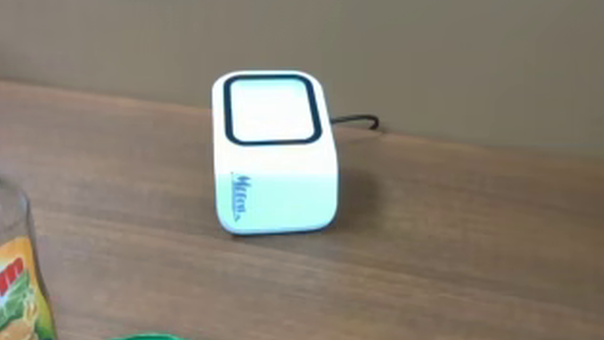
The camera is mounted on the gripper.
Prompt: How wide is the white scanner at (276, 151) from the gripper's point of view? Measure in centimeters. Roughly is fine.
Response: 9 cm

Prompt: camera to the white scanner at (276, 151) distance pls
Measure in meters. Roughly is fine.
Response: 0.45 m

